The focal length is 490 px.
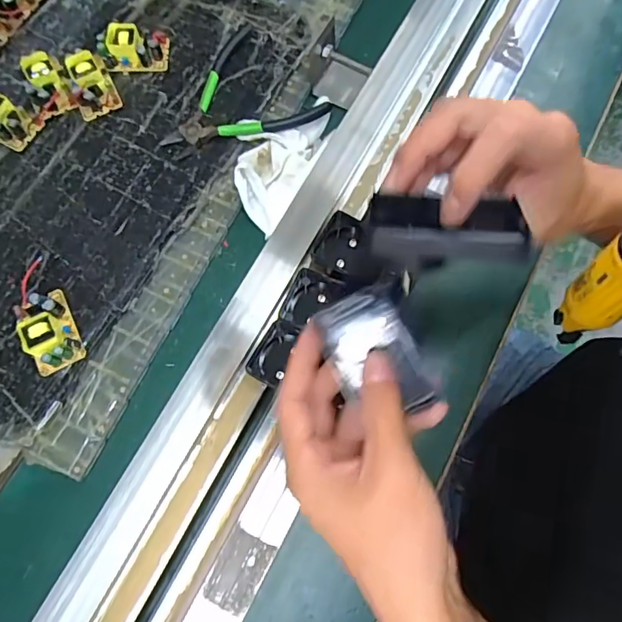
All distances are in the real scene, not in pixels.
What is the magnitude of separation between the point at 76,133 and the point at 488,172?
1.250ft

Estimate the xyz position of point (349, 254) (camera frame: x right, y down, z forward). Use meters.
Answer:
(0.029, -0.043, 0.369)

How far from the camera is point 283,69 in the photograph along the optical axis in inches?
18.31

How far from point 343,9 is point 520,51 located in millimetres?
182

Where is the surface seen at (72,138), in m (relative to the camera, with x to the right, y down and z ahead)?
(-0.216, -0.157, 0.442)

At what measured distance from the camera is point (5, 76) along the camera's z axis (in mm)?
462

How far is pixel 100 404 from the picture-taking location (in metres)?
0.381

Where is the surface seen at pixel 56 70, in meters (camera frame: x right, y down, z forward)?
(-0.231, -0.218, 0.443)

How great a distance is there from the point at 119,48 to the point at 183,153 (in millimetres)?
117

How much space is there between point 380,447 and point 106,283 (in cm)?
27.7

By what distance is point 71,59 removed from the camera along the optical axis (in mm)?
433

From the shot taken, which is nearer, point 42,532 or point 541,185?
point 541,185

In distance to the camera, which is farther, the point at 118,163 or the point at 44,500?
the point at 118,163

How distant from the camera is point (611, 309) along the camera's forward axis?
27.0cm

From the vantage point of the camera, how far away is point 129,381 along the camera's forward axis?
1.269 feet

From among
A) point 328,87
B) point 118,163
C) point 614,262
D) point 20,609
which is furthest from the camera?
point 328,87

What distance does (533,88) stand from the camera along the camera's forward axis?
0.480m

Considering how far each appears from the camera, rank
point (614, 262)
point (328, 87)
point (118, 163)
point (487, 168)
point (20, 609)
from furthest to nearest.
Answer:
1. point (328, 87)
2. point (118, 163)
3. point (20, 609)
4. point (614, 262)
5. point (487, 168)

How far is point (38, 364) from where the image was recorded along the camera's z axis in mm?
374

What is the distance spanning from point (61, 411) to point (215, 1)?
1.353 feet

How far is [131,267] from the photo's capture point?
0.408 meters

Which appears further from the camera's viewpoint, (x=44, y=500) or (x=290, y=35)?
(x=290, y=35)

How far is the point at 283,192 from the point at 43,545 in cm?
33.7
